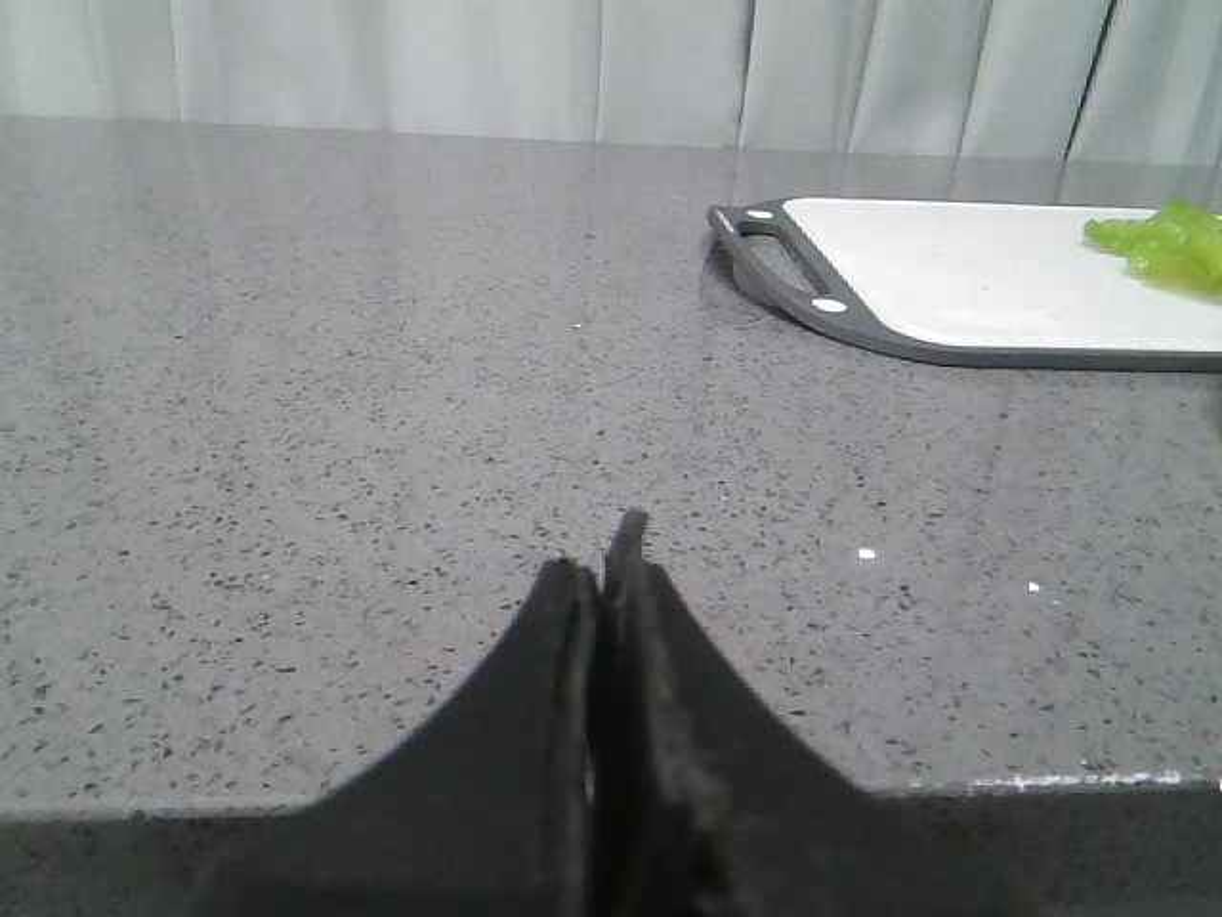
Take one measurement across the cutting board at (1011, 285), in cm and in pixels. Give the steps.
Actual span ~ 22.3 cm
Edges: (730, 276), (1178, 291)
Span in the image = sqrt((1178 - 730)**2 + (291 - 276)**2) = 448 px
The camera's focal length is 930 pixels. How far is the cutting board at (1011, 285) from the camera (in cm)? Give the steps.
Distance = focal length * actual span / span in the image = 930 * 22.3 / 448 = 46.3 cm
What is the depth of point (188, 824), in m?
0.174
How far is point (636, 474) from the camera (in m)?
0.290
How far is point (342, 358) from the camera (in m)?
0.354
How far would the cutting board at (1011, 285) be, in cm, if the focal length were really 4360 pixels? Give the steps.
Distance = focal length * actual span / span in the image = 4360 * 22.3 / 448 = 217.0 cm
